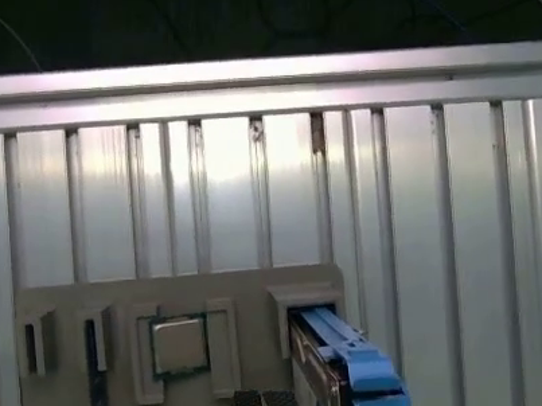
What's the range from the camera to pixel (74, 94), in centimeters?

33.9cm

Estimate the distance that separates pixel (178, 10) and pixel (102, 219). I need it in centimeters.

94.4cm

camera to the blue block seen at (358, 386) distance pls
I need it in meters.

0.184m

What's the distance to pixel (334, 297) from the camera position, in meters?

0.308m

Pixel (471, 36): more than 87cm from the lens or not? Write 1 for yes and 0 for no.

1

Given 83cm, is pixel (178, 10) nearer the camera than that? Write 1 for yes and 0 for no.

0

